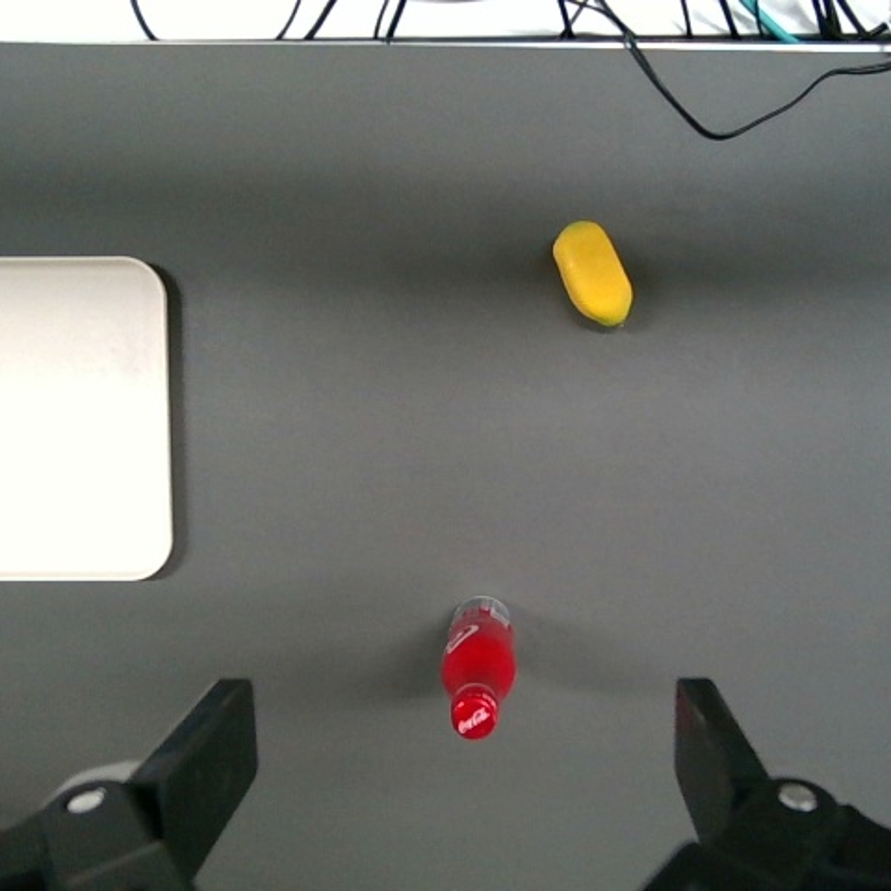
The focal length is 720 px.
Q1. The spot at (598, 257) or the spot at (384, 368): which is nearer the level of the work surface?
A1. The spot at (384, 368)

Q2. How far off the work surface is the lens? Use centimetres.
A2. 59.8 cm

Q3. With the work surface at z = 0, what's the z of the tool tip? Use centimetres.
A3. 44.5 cm

